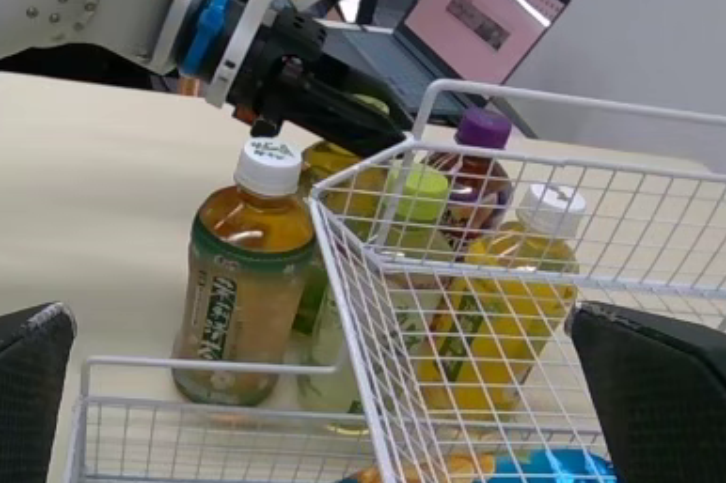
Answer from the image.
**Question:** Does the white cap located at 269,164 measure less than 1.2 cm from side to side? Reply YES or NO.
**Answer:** NO.

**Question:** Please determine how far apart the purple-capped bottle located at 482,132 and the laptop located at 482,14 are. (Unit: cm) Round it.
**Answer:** Approx. 82 cm.

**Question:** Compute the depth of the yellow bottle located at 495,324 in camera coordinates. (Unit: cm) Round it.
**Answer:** Approx. 36 cm.

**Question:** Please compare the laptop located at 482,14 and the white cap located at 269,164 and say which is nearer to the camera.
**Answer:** The white cap.

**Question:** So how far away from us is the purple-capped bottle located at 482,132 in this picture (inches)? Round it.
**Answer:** Approx. 15 in.

